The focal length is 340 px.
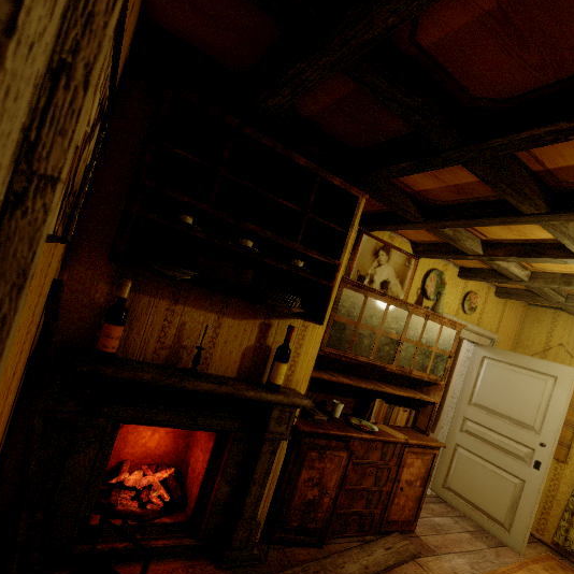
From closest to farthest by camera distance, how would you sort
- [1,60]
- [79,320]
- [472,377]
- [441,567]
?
[1,60], [79,320], [441,567], [472,377]

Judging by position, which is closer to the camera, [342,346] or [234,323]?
[234,323]

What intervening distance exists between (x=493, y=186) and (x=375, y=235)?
1.64 metres

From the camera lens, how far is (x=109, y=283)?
1910mm

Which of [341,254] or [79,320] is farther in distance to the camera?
[341,254]

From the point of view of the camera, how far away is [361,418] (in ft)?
11.5

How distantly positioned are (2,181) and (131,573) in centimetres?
255

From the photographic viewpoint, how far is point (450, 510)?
438 centimetres

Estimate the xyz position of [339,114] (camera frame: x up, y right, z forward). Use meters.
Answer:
(0.96, 0.28, 1.96)

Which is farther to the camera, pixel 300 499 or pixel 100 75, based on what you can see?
pixel 300 499

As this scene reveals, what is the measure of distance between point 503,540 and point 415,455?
1.72 m

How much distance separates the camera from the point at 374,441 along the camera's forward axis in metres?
3.11

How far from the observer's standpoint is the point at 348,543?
9.85 feet

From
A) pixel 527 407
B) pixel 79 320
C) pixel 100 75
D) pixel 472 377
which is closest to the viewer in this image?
pixel 100 75

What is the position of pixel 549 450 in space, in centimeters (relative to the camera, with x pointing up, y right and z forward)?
(-177, 282, 385)

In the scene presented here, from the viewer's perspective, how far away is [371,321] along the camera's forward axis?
10.1 feet

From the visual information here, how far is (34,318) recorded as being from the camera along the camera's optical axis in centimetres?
124

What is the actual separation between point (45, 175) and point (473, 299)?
4.97 meters

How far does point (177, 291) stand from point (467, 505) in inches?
177

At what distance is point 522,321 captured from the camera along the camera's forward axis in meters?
5.25

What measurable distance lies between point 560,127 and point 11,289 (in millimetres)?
1825

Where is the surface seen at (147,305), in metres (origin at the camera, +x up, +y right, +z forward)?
(-0.12, -0.85, 2.03)

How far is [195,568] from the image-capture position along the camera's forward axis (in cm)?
218
